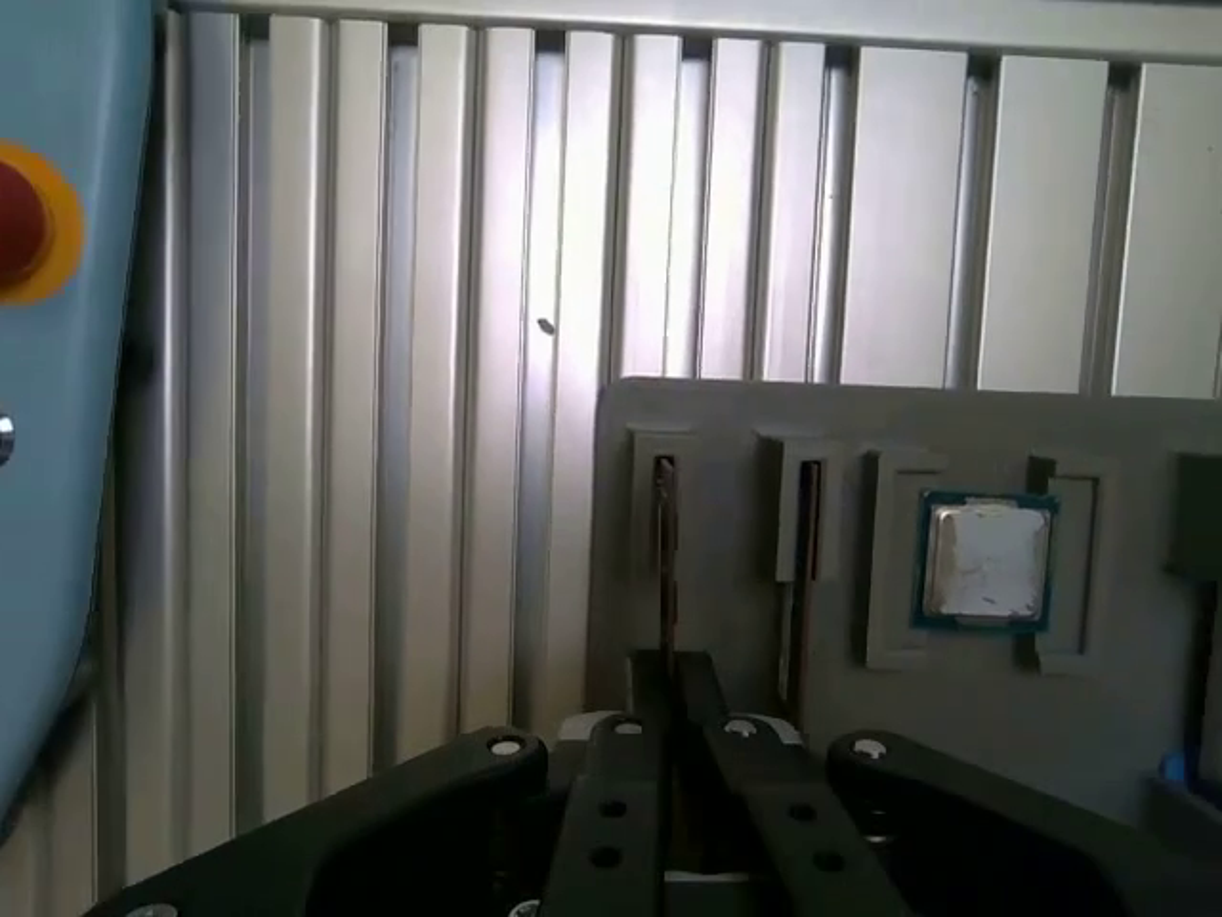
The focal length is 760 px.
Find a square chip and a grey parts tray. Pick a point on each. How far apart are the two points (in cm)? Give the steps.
Square chip: pixel (986, 543), depth ≈ 19.6 cm
Grey parts tray: pixel (1072, 707), depth ≈ 21.2 cm
Gap across the image ≈ 5.8 cm
Depth gap = 21.2 - 19.6 = 1.6 cm
Straight-line distance = √(gap across the image² + depth gap²) = √(5.8² + 1.6²) = 6.0 cm
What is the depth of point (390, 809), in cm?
9.5
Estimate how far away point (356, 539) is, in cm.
21.3
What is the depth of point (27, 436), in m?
0.18
